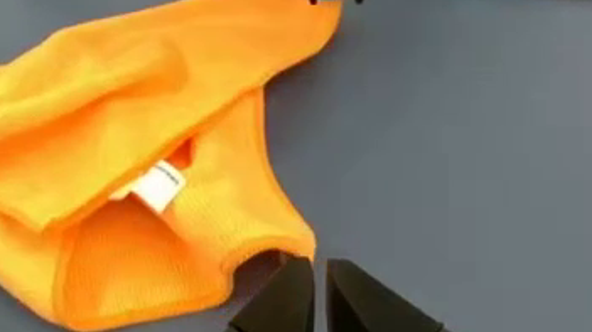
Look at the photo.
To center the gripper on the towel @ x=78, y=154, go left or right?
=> left
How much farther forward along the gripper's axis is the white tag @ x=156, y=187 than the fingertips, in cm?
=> approx. 13.1 centimeters
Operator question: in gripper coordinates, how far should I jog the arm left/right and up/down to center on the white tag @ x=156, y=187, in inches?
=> left: 2.3 inches and down: 1.1 inches
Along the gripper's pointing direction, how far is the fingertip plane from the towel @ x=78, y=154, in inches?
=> approx. 6.3 inches
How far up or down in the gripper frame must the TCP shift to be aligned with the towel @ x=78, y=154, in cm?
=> down: 2.2 centimeters
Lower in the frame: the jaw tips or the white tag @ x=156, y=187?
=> the jaw tips
